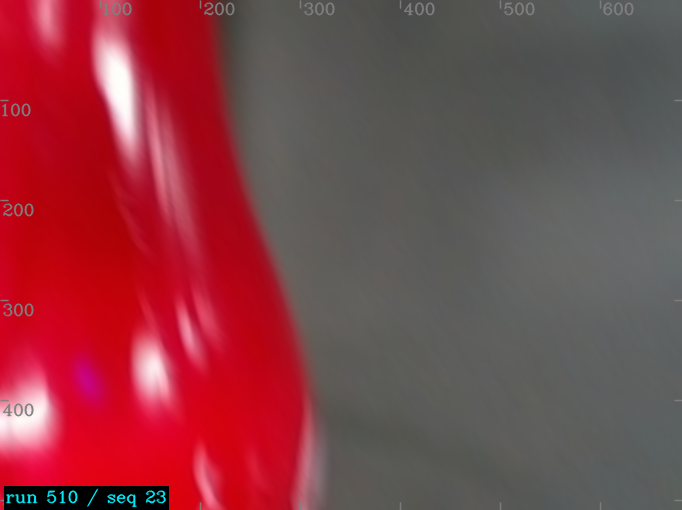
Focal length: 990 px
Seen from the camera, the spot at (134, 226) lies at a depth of 10.7 centimeters.
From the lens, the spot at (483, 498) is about 24.8 centimeters away.
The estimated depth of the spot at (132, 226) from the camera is 10.7 centimeters.
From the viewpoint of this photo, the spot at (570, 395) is 24.6 centimeters away.
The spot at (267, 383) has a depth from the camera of 11.6 centimeters.
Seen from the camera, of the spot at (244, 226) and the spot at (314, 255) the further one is the spot at (314, 255).
